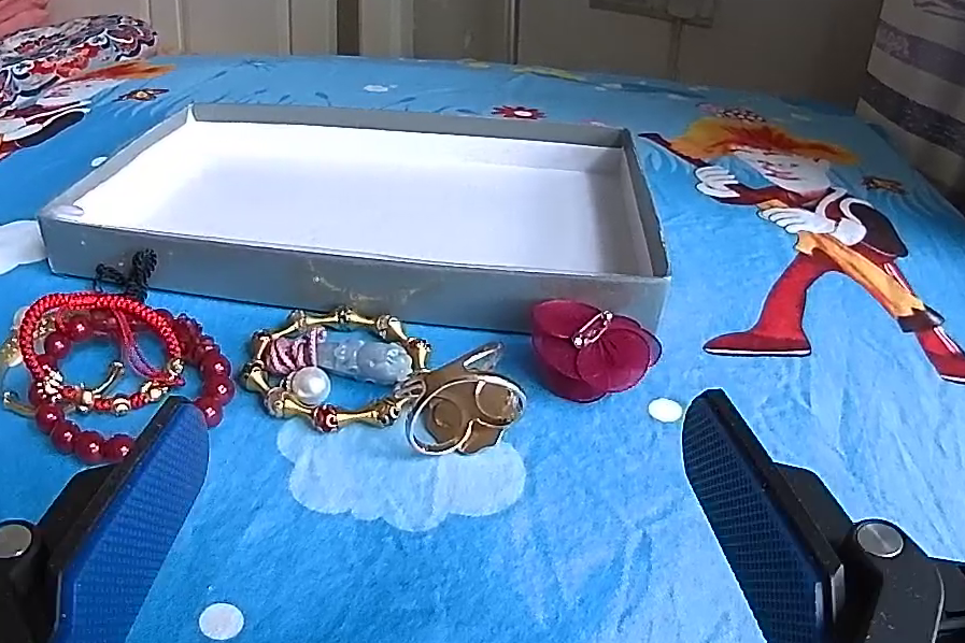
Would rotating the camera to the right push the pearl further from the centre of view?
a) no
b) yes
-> b) yes
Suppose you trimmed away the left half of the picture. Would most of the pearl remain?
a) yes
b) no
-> b) no
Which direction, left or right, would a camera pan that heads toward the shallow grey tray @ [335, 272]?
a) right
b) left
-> b) left
